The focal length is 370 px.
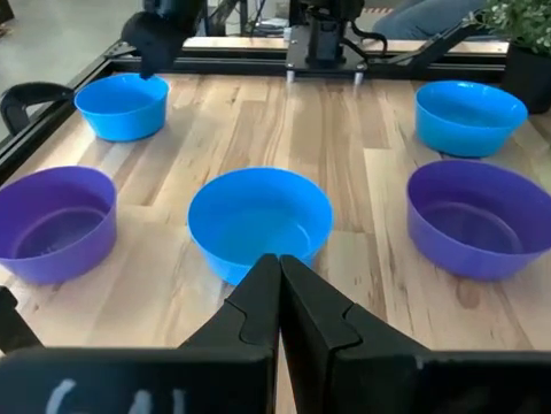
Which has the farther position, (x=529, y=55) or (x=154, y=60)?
(x=529, y=55)

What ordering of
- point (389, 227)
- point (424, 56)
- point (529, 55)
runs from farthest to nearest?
point (424, 56)
point (529, 55)
point (389, 227)

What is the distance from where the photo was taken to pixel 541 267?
0.33m

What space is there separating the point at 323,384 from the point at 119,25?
4.52 meters

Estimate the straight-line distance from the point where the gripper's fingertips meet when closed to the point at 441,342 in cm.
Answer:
22.1

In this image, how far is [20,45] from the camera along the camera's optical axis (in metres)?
3.36

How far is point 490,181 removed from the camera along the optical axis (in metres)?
0.36

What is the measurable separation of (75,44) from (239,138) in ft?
12.31

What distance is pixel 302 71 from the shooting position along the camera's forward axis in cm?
60.7

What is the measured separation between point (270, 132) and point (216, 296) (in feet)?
0.86

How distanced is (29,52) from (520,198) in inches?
160.08

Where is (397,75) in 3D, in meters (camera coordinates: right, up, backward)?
(0.196, 0.213, -0.616)

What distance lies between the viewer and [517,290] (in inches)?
12.37

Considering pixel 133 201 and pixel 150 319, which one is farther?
pixel 133 201

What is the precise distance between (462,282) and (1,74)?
371.5cm

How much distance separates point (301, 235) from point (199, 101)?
31.5cm

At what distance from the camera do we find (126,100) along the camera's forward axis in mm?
513

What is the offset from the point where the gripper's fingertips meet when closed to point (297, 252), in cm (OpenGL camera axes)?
(1.7, -2.0, -22.4)

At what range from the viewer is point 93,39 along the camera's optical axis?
3478mm

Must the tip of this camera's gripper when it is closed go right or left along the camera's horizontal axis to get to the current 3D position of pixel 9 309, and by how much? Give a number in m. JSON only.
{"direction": "left", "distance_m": 0.116}

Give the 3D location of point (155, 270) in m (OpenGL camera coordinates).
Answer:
(-0.106, -0.056, -0.321)

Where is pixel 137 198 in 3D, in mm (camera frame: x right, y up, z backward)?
(-150, 9, -393)

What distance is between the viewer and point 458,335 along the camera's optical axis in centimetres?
28.3

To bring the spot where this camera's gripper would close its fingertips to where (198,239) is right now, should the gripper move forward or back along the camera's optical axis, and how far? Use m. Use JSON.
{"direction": "forward", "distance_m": 0.190}

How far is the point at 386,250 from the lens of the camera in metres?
0.34

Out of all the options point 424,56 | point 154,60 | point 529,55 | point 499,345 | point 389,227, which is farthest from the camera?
point 424,56

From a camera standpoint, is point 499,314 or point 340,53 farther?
point 340,53
